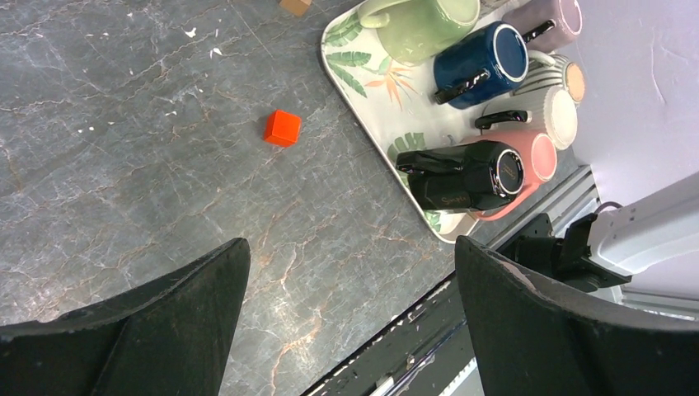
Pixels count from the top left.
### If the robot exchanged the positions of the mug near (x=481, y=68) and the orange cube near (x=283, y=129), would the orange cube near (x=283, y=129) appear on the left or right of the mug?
Right.

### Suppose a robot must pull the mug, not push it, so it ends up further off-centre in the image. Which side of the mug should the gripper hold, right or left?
Right.

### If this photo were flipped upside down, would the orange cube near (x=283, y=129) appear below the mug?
No.

